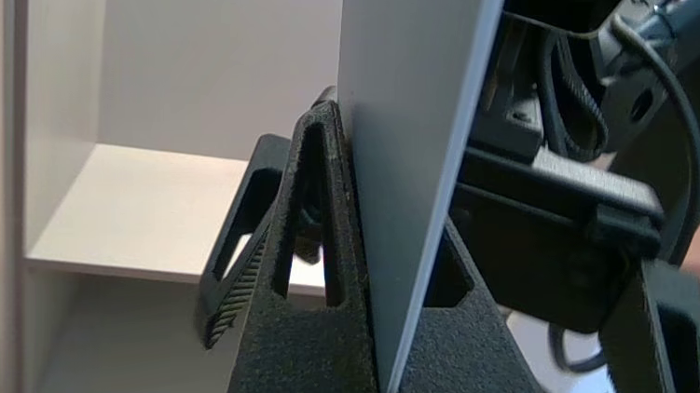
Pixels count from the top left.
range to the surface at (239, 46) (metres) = 1.28
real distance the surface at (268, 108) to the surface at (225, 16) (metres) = 0.23
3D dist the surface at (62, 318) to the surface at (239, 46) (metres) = 0.67
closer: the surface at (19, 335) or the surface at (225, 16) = surface at (19, 335)
